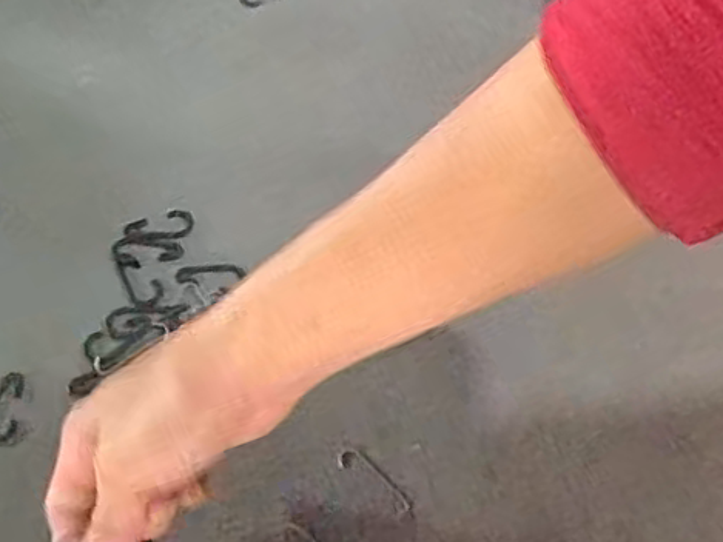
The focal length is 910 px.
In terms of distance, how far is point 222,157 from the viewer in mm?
523

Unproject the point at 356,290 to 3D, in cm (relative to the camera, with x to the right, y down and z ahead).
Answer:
(-0.2, 0.7, 30.7)

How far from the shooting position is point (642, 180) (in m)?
0.297

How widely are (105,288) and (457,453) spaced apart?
0.645ft

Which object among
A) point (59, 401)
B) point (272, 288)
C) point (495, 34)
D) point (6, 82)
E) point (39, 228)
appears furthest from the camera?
point (495, 34)

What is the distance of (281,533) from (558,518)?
127 millimetres

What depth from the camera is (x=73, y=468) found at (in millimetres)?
334

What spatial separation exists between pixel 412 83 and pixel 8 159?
9.82 inches

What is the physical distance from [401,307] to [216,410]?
0.237ft

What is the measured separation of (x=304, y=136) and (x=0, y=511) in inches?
10.61

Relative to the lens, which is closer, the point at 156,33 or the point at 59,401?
the point at 59,401

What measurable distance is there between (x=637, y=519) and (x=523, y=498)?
2.05 inches

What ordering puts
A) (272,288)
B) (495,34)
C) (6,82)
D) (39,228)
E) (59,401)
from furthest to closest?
(495,34) > (6,82) > (39,228) > (59,401) > (272,288)

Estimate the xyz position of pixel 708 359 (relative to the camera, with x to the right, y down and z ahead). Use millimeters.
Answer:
(175, 45, 468)

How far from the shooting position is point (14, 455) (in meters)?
0.413

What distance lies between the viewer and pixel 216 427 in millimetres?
310

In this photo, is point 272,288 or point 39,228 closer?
point 272,288

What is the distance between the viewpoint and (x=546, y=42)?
29.0 cm

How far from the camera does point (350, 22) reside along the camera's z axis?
609 millimetres

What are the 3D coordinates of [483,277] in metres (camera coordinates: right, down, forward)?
(0.042, 0.002, 0.312)

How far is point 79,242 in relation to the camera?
482mm

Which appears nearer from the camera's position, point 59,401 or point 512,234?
point 512,234

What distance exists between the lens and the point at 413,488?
420 mm
